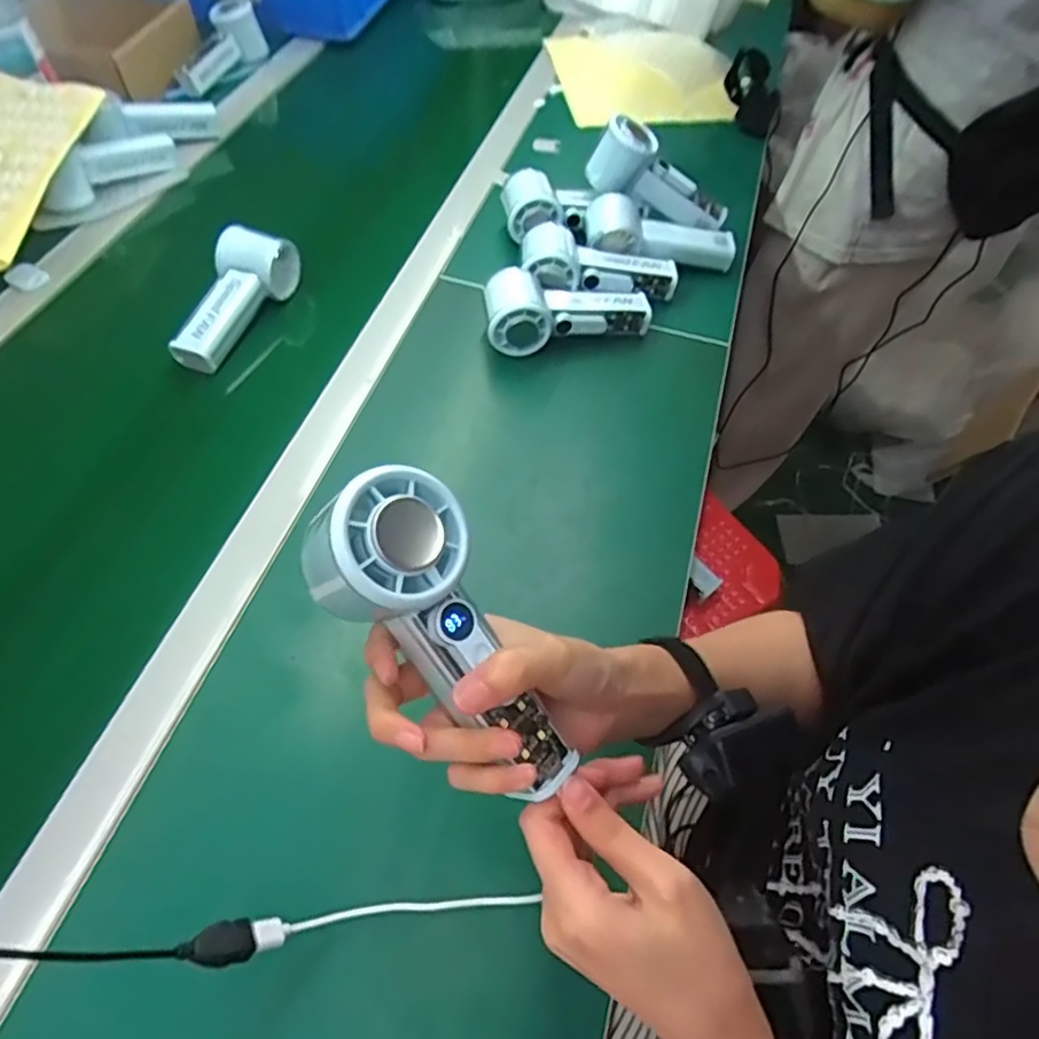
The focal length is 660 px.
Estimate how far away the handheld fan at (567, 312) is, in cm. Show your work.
Edge pixels: (483, 293), (649, 327)
Actual size: about 15.7 cm
Apparent size = sqrt((649 - 483)^2 + (327 - 293)^2) = 169 px
Depth = focal length * actual size / apparent size = 660 * 15.7 / 169 = 61.3 cm
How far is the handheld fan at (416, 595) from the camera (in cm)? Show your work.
Edge pixels: (323, 508), (579, 766)
Actual size: about 15.4 cm
Apparent size = sqrt((579 - 323)^2 + (766 - 508)^2) = 363 px
Depth = focal length * actual size / apparent size = 660 * 15.4 / 363 = 28.0 cm
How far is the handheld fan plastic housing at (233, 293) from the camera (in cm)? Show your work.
Edge pixels: (270, 235), (205, 374)
Actual size: about 14.1 cm
Apparent size = sqrt((270 - 205)^2 + (374 - 235)^2) = 153 px
Depth = focal length * actual size / apparent size = 660 * 14.1 / 153 = 60.8 cm
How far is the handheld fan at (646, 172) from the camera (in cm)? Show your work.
Edge pixels: (596, 147), (727, 212)
Actual size: about 15.0 cm
Apparent size = sqrt((727 - 596)^2 + (212 - 147)^2) = 146 px
Depth = focal length * actual size / apparent size = 660 * 15.0 / 146 = 67.8 cm
